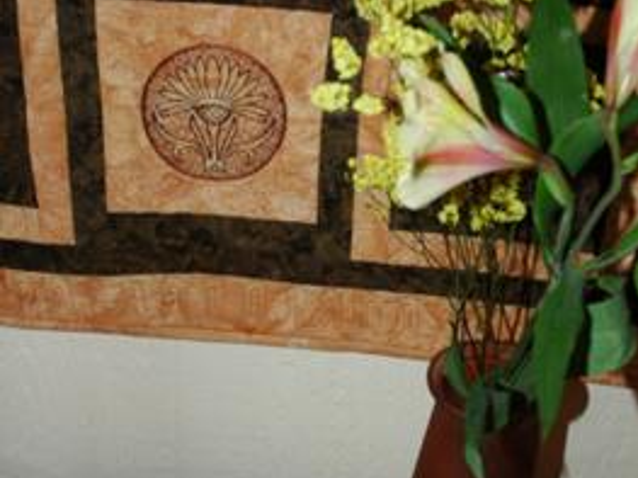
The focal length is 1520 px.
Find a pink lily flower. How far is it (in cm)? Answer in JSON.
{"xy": [449, 137], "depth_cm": 84.9}
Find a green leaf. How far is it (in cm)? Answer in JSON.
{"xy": [556, 57], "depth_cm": 89.8}
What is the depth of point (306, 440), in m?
1.362
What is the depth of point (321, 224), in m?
1.181
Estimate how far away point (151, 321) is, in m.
1.238
